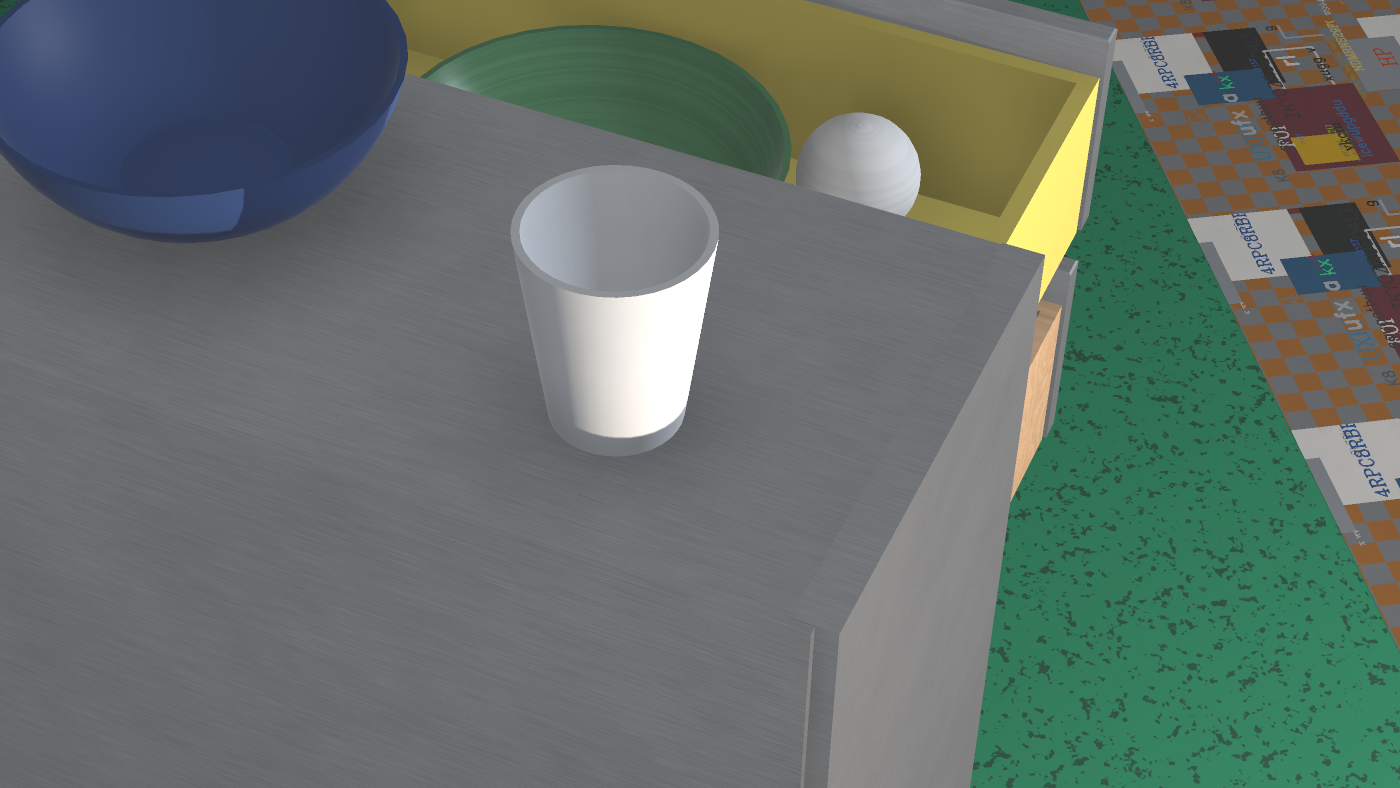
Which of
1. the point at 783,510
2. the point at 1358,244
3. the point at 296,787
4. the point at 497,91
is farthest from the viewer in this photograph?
the point at 1358,244

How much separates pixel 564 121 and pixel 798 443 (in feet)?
0.673

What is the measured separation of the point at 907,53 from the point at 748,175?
0.174 meters

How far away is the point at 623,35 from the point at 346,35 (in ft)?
0.707

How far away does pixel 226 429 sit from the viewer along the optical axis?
0.893 metres

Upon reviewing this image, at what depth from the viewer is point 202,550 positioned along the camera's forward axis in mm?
943

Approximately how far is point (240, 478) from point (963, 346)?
265 millimetres

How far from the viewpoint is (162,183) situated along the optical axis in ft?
3.237

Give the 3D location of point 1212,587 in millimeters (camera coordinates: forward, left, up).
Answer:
(1560, -314, -119)

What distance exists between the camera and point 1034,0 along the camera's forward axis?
202.0 centimetres

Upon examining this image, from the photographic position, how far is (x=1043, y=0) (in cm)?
202.0

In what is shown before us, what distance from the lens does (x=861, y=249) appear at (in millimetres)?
971

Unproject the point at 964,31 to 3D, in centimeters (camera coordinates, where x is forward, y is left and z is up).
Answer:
(113.5, -11.8, 16.2)

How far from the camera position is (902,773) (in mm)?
1012

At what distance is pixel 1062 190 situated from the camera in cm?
111.7

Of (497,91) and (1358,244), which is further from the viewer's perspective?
(1358,244)

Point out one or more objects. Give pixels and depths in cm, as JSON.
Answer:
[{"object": "cup", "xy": [609, 338], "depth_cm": 83.8}, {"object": "bowl", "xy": [195, 107], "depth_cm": 102.1}]
